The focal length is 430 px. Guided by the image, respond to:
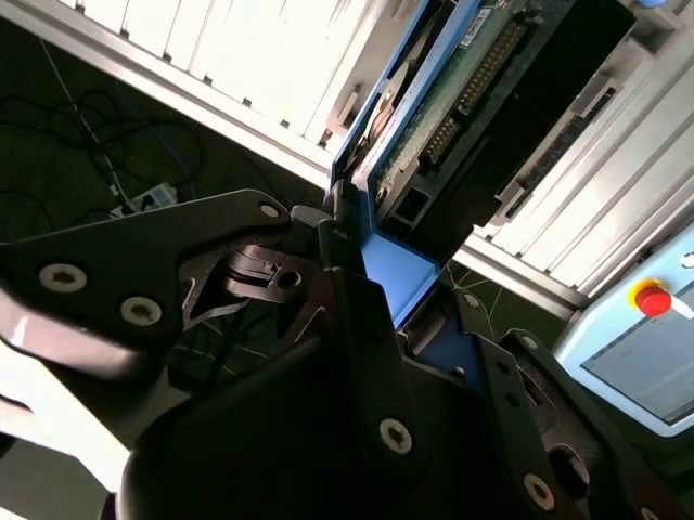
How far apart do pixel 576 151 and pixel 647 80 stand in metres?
0.078

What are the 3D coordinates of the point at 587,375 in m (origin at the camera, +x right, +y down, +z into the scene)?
(0.280, 0.137, 0.493)

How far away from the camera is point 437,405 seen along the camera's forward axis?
8.4cm

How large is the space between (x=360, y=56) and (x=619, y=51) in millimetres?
209

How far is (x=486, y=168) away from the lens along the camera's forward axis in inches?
4.50

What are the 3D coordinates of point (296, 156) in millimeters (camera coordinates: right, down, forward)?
(-48, -100, 425)

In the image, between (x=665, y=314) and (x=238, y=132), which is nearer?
(x=238, y=132)

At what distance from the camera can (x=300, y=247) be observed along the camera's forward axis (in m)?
0.116

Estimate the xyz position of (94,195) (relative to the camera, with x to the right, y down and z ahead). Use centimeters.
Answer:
(-80.4, -20.0, 136.4)

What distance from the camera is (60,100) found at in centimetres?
123.3

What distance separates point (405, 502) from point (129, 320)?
50mm

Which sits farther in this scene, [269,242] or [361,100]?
[361,100]

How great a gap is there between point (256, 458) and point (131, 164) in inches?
56.95

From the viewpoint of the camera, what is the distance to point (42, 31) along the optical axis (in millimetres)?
377

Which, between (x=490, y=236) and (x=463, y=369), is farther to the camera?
(x=490, y=236)

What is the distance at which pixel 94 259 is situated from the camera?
73mm

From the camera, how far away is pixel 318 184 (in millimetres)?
433

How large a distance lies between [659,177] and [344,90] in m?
0.317

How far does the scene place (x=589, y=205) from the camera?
0.431m

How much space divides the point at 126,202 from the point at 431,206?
1.460 m

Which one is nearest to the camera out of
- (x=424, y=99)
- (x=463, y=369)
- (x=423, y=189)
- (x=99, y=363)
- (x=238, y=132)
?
(x=99, y=363)

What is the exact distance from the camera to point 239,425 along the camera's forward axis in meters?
0.064

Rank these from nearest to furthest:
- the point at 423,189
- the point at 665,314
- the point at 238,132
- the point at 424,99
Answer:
the point at 423,189
the point at 424,99
the point at 238,132
the point at 665,314
